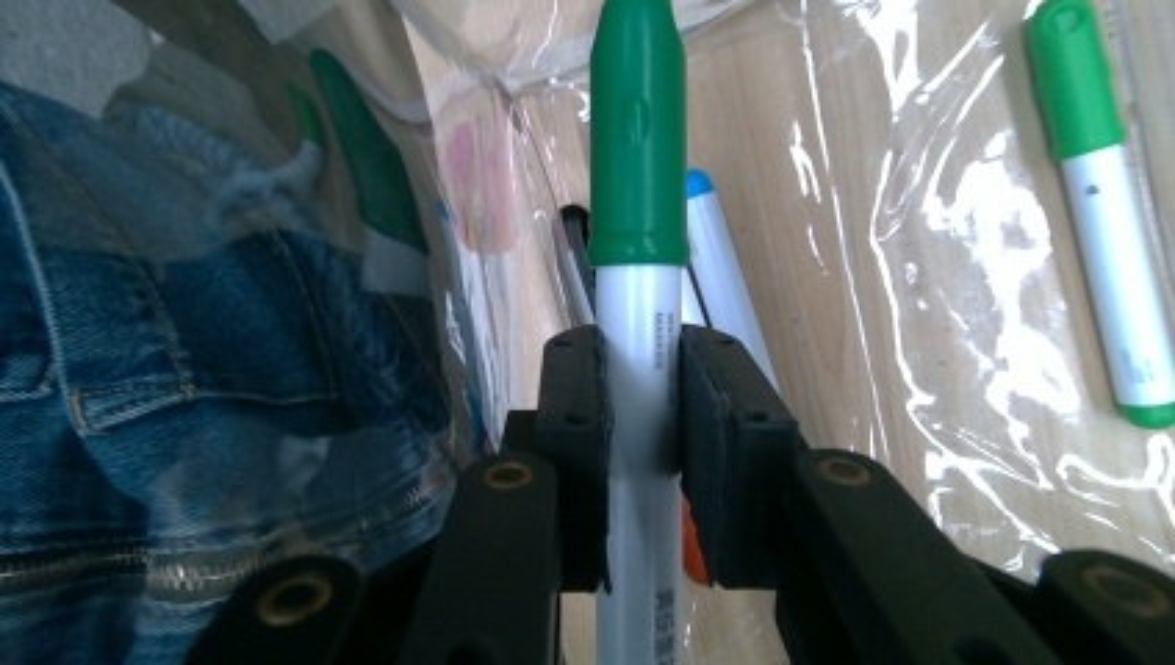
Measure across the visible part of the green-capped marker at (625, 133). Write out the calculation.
Real size: about 1.7 cm
Edges: (591, 133), (685, 133)
Size in the image = 685 - 591 = 94 px
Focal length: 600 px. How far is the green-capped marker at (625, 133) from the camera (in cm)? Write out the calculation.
Distance from the camera = focal length * real size / size in the image = 600 * 1.7 / 94 = 10.9 cm
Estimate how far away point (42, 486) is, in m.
0.170
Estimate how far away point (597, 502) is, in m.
0.080
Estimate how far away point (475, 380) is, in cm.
22.9
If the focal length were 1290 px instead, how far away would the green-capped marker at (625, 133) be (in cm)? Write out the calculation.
Distance from the camera = focal length * real size / size in the image = 1290 * 1.7 / 94 = 23.3 cm
